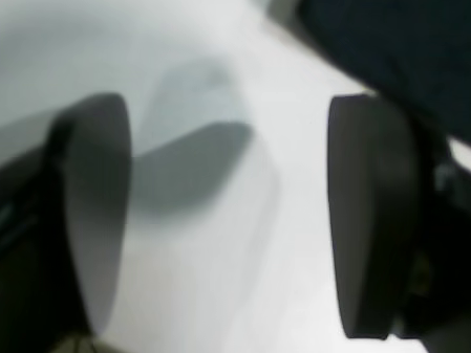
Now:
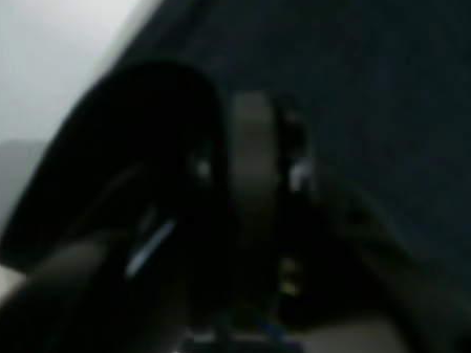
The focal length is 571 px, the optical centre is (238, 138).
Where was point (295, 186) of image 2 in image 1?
on the gripper
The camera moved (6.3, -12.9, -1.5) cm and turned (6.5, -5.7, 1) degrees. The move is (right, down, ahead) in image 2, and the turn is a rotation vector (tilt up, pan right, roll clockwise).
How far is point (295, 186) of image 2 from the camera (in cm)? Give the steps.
Same point in image 1: it moves with the camera, so can't triangulate
Estimated depth ~ 9.3 cm
